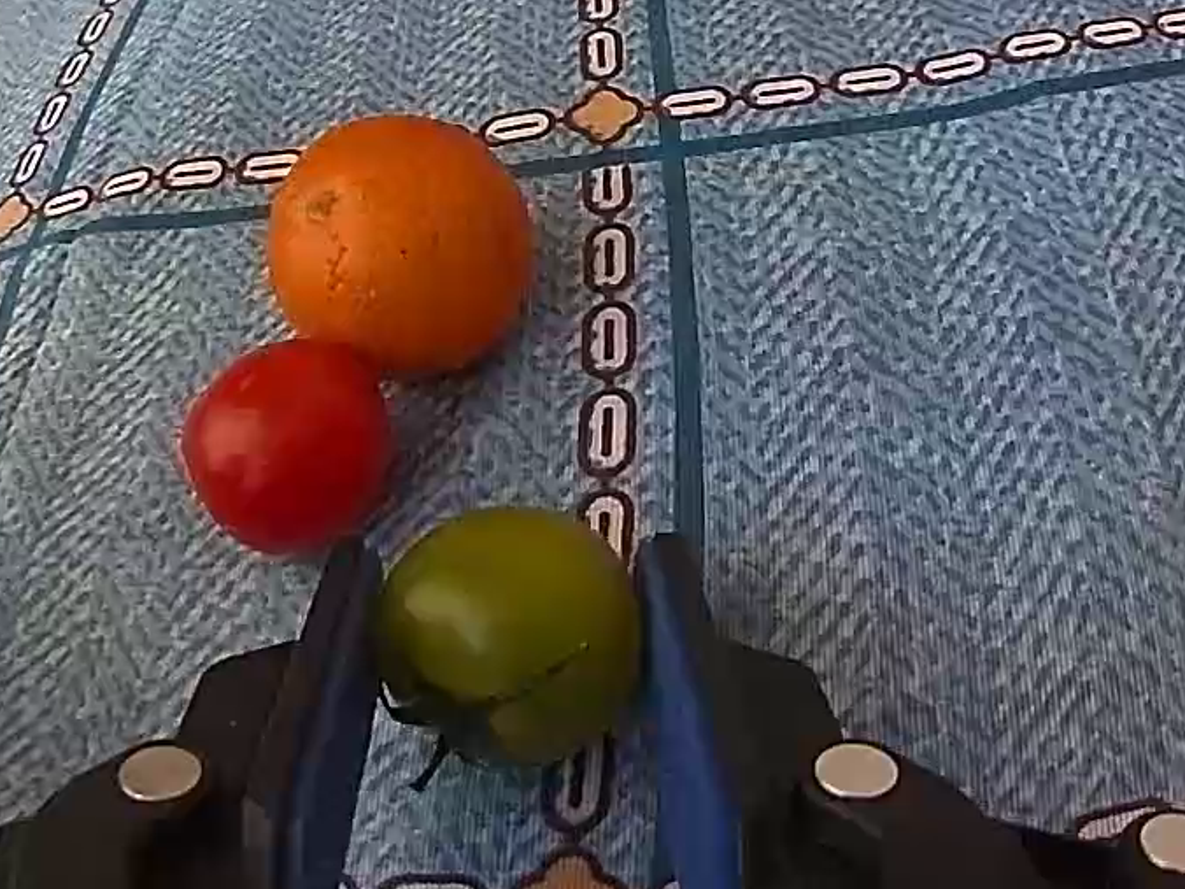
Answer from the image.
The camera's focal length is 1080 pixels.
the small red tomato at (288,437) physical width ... 2.7 cm.
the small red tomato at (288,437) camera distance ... 13.3 cm.
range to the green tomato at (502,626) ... 10.6 cm.
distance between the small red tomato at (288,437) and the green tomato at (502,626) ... 4.1 cm.
